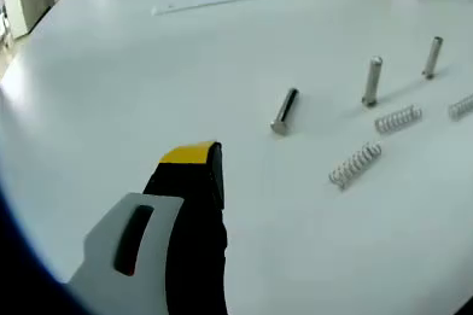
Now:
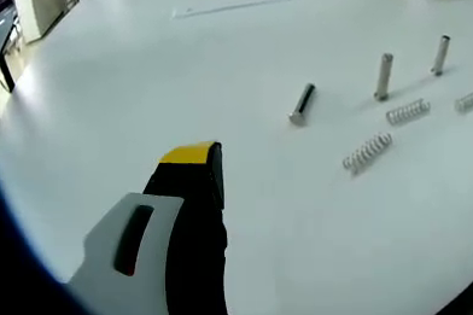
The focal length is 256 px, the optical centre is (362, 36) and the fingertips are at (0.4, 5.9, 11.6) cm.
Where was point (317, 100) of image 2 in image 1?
[300, 107]
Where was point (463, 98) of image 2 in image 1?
[457, 103]
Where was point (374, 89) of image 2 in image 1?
[362, 95]
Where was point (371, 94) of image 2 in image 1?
[358, 100]
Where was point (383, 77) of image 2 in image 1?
[371, 82]
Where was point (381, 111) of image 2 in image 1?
[370, 118]
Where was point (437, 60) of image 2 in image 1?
[428, 63]
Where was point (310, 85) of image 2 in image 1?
[293, 90]
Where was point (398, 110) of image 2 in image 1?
[388, 117]
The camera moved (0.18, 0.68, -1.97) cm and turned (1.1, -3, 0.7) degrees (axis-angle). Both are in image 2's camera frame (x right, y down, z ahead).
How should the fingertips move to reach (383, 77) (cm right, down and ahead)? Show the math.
In image 1: (371, 82)
Lens distortion: small
With the camera's turn undone = (371, 82) rotated by (-1.1, 3, -0.7) degrees = (385, 87)
Shift in y = 87 − 77 = 10 px
Pixels from centre = 87 − 36 = 51 px
Depth = (focal length × move down − pixels from centre × move ahead) ÷ shift = (256 × 0.68 − 51 × (-1.97)) ÷ 10 = (174.08 − (-100.47)) ÷ 10 = 274.55 ÷ 10 = 27.5 cm
Right of the camera = (x − centre x) × depth ÷ focal length = (383 − 362) × 27.5 ÷ 256 = 2.3 cm
Down from the camera = (y − centre y) × depth ÷ focal length = (77 − 36) × 27.5 ÷ 256 = 4.4 cm
From the fingertips = (right, down, depth) − fingertips = (2.3, 4.4, 27.5) − (0.4, 5.9, 11.6) = (1.9, -1.5, 15.9) cm
Between the fingers? no
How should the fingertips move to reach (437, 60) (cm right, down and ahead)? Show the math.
In image 1: (428, 63)
Lens distortion: small
With the camera's turn undone = (428, 63) rotated by (-1.1, 3, -0.7) degrees = (443, 68)
Shift in y = 68 − 60 = 8 px, too small to triangulate
Estimated depth ≈ 34.3 cm
Right of the camera ≈ 10.4 cm
Down from the camera ≈ 3.3 cm
From the fingertips = (right, down, depth) − fingertips = (10.4, 3.3, 34.3) − (0.4, 5.9, 11.6) = (10.0, -2.6, 22.7) cm
Between the fingers? no
